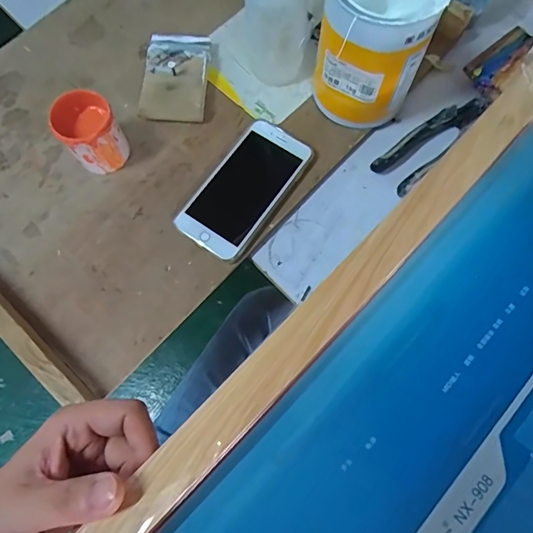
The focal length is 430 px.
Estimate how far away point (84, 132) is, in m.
0.417
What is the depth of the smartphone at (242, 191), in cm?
45.4
